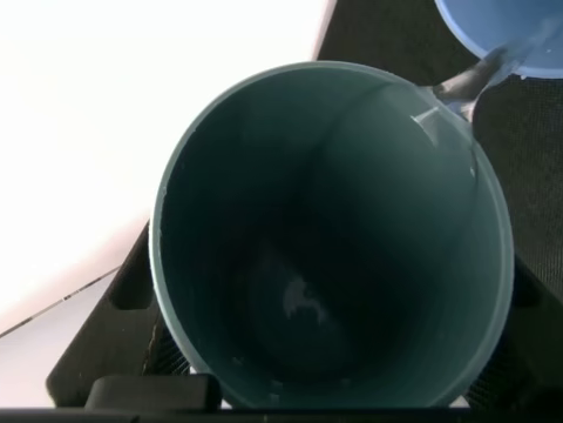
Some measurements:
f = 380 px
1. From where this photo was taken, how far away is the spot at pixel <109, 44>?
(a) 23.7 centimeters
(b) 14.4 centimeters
(a)
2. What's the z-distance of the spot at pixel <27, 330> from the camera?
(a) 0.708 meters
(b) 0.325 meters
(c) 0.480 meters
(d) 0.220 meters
(c)
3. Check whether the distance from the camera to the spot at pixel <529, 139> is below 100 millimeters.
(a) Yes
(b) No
(b)
